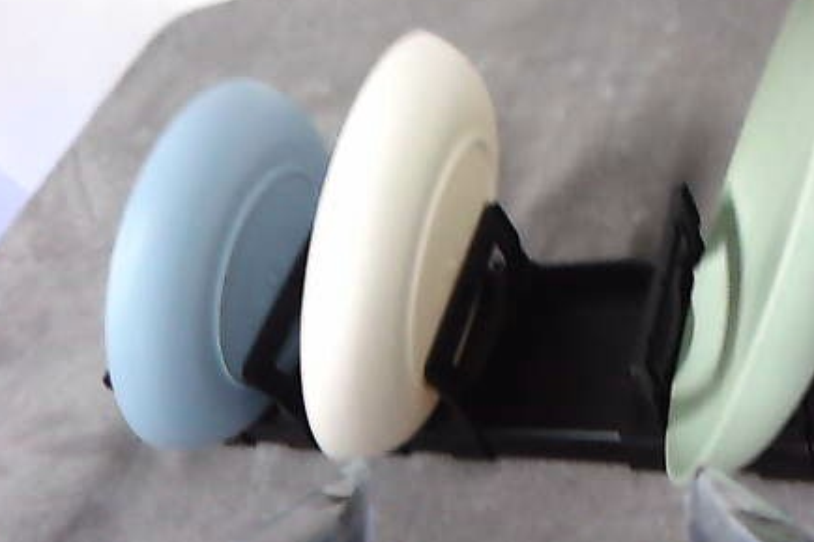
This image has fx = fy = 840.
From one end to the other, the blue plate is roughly 18.3 cm.
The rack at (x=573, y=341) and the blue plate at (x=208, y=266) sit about 18.5 cm from each other.
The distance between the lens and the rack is 45.0 cm.
